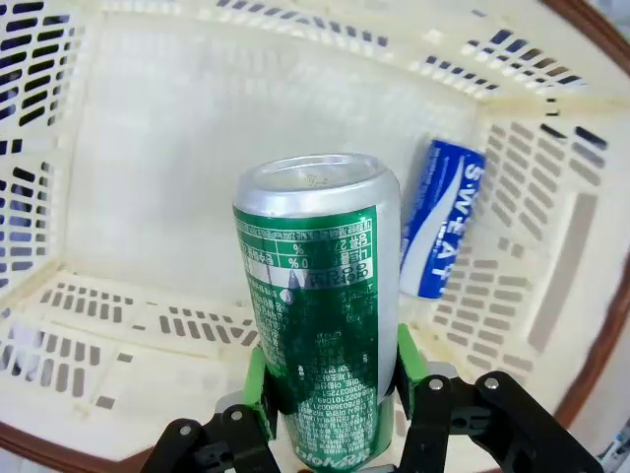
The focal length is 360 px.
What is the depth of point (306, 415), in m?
0.109
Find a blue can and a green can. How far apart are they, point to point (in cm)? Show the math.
Blue can: at (444, 232), depth ≈ 27.4 cm
Green can: at (320, 324), depth ≈ 9.6 cm
Difference across the image ≈ 10.6 cm
Depth difference = 27.4 - 9.6 = 17.8 cm
Straight-line distance = sqrt(difference across the image^2 + depth difference^2) = sqrt(10.6^2 + 17.8^2) = 20.7 cm
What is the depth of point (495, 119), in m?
0.279
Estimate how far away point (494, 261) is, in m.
0.257
